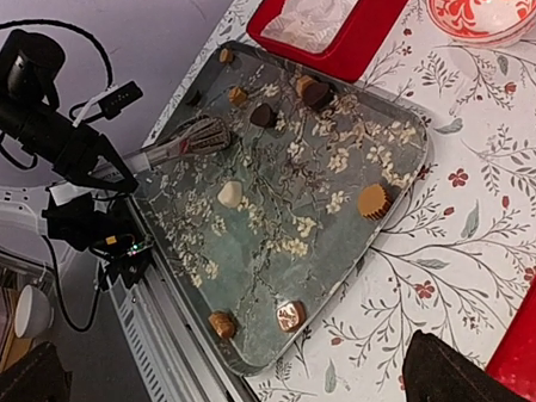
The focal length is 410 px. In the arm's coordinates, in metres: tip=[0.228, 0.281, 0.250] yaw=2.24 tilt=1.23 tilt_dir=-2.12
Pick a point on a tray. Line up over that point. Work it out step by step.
Tray: at (294, 239)
Spot straight below the gripper: (474, 370)
Offset right in the image ≈ -0.144 m
Offset up in the image ≈ 0.163 m
Image right, in the arm's axes = (cos(yaw), sin(yaw)) = (cos(2.24), sin(2.24)) = (-0.620, 0.784)
Image up, in the arm's axes = (-sin(yaw), cos(yaw)) = (-0.784, -0.620)
Move = offset right × image right + offset up × image up = -0.144 × (-0.620, 0.784) + 0.163 × (-0.784, -0.620) = (-0.039, -0.214) m
Goal = tip + move = (0.228, 0.281) + (-0.039, -0.214) = (0.189, 0.067) m
Length of the move = √((-0.039)² + (-0.214)²) = 0.218 m
Lined up before moving (within 0.02 m)? 0.218 ≥ 0.02, so no
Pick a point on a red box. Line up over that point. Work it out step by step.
Red box: at (357, 41)
Spot straight below the gripper: (474, 370)
Offset right in the image ≈ -0.007 m
Offset up in the image ≈ 0.329 m
Image right, in the arm's axes = (cos(yaw), sin(yaw)) = (cos(2.24), sin(2.24)) = (-0.620, 0.784)
Image up, in the arm's axes = (-sin(yaw), cos(yaw)) = (-0.784, -0.620)
Move = offset right × image right + offset up × image up = -0.007 × (-0.620, 0.784) + 0.329 × (-0.784, -0.620) = (-0.254, -0.209) m
Goal = tip + move = (0.228, 0.281) + (-0.254, -0.209) = (-0.026, 0.072) m
Length of the move = √((-0.254)² + (-0.209)²) = 0.329 m
Lined up before moving (within 0.02 m)? 0.329 ≥ 0.02, so no
